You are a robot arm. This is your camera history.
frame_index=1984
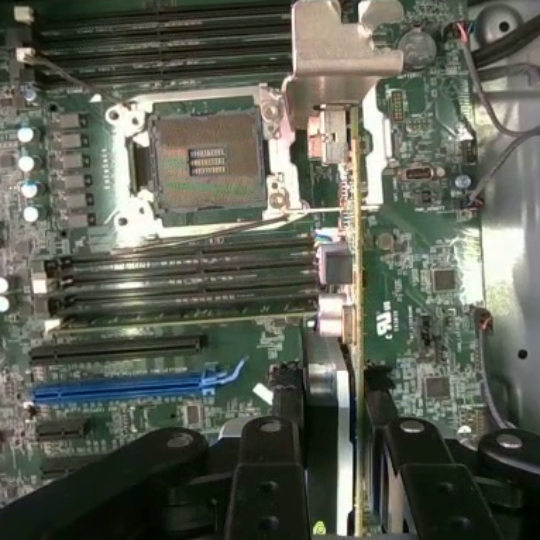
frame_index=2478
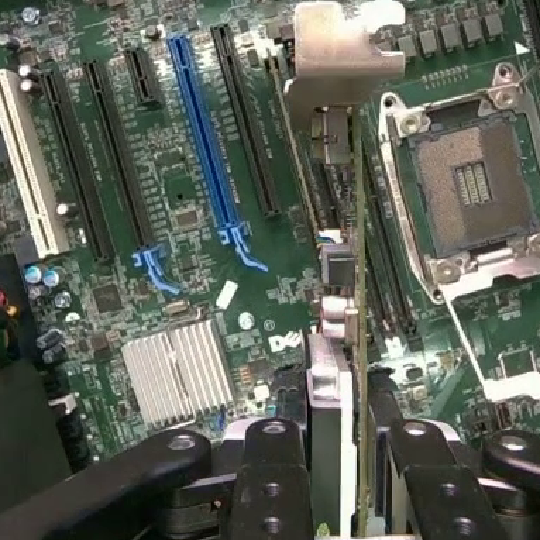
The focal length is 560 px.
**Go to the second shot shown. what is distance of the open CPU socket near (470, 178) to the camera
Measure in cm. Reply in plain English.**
The estimated depth of the open CPU socket near (470, 178) from the camera is 26.1 cm.

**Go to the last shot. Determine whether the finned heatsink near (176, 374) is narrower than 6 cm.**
Yes.

